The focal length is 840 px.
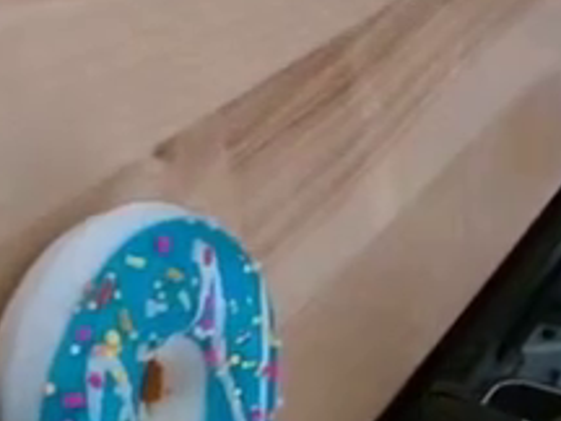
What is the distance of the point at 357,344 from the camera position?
189mm

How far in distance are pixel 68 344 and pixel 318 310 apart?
0.284 ft

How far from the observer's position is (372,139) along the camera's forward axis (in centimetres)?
18.6

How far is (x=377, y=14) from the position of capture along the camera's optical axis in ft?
0.597

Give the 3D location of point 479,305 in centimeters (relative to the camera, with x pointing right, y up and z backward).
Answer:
(5.4, -2.7, -25.4)

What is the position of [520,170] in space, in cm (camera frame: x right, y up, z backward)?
(6.9, 1.1, -27.4)

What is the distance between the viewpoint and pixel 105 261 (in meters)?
0.097

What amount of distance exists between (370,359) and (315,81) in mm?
67

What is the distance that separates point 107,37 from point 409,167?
105 mm

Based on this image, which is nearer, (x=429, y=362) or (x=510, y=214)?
(x=429, y=362)

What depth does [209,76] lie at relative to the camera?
0.134 meters

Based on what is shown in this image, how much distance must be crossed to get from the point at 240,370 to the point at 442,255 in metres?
0.123

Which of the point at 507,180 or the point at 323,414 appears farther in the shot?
the point at 507,180

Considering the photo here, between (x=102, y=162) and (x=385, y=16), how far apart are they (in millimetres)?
91

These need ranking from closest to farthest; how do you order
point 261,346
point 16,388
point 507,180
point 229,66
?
point 16,388, point 261,346, point 229,66, point 507,180

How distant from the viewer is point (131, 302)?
3.89 inches

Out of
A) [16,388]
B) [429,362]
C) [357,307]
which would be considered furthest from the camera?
[429,362]

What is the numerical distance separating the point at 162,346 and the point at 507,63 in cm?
17.7

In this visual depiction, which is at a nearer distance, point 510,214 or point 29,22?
point 29,22

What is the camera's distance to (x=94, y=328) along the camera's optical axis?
0.094 meters

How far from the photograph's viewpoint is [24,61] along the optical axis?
0.329 feet

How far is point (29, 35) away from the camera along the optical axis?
0.101 m

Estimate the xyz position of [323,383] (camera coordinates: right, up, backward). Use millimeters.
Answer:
(8, -36, -177)
